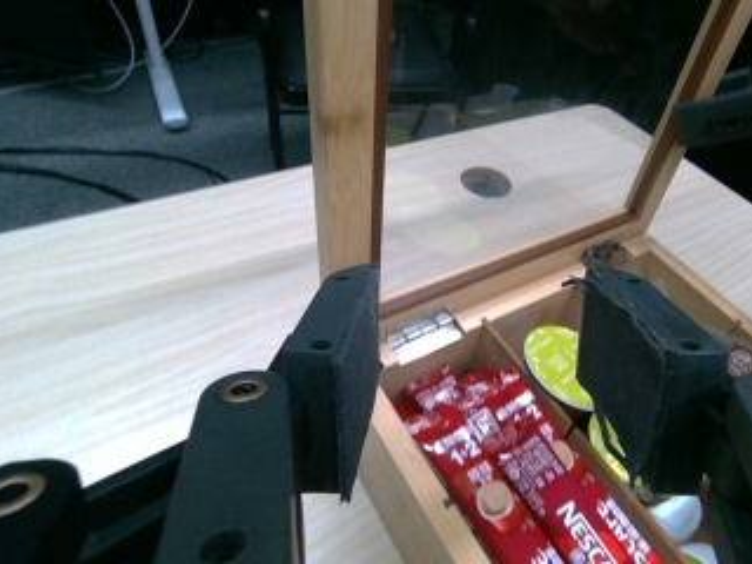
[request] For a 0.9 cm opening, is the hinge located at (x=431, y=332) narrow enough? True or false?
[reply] False.
